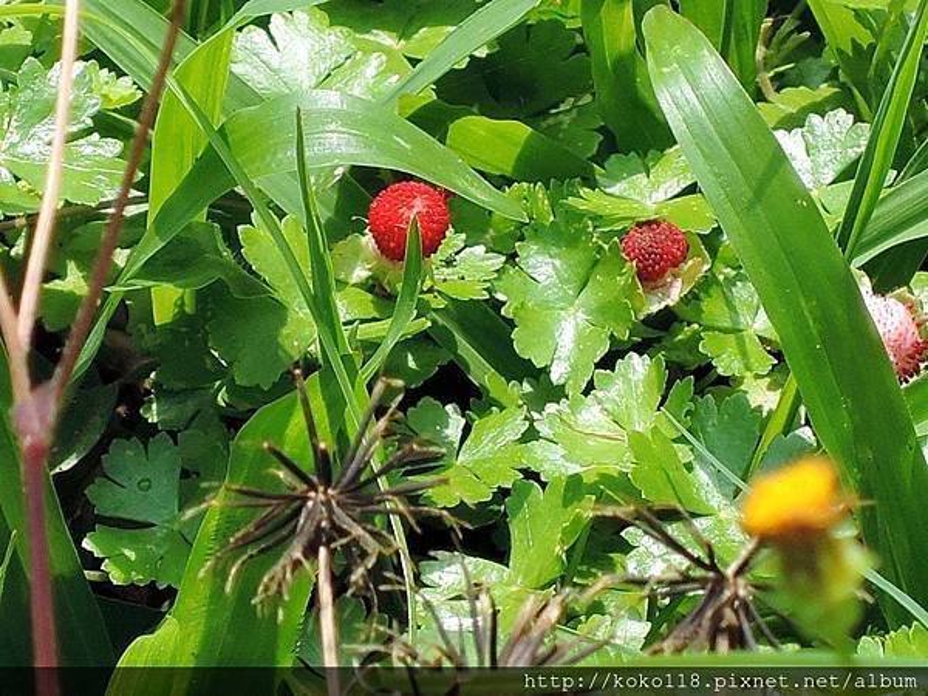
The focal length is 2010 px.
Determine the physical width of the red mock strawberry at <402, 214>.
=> 0.5 inches
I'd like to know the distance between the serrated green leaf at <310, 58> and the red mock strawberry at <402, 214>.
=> 1.6 inches
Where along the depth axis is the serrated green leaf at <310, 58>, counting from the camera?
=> 13.7 inches
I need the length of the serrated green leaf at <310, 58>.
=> 1.2 inches
